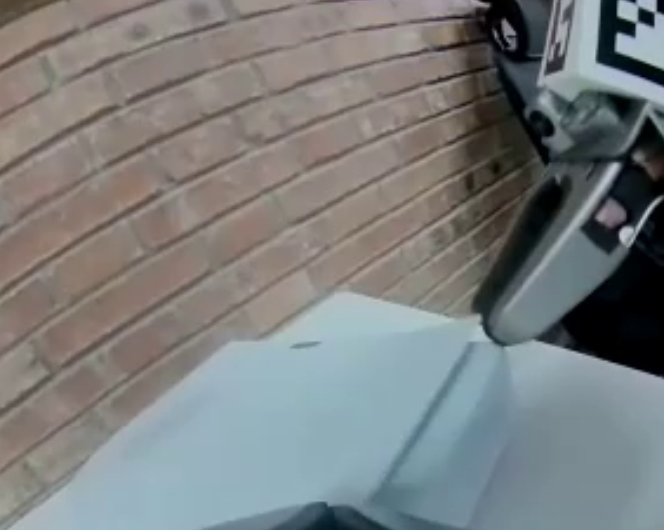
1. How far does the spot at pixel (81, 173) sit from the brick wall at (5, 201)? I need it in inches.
3.7 inches
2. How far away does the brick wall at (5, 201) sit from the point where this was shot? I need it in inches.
12.8 inches
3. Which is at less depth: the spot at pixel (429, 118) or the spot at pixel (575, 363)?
the spot at pixel (575, 363)
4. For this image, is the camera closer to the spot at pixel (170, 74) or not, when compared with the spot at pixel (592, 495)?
no
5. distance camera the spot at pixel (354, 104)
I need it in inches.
22.1 inches
